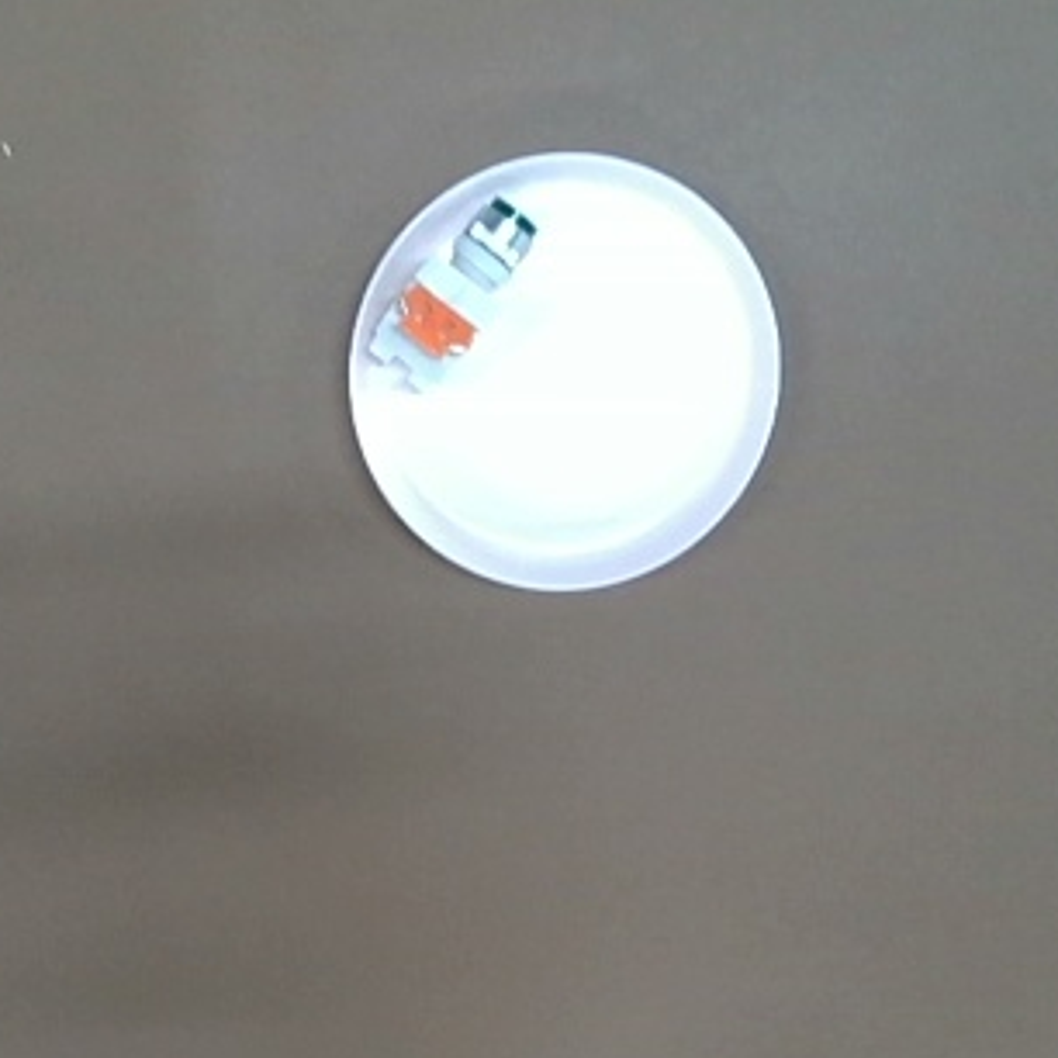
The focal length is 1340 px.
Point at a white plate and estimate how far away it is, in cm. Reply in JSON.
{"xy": [603, 423], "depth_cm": 59.3}
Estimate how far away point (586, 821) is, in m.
0.637
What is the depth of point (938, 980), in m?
0.651
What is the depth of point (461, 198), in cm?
56.3
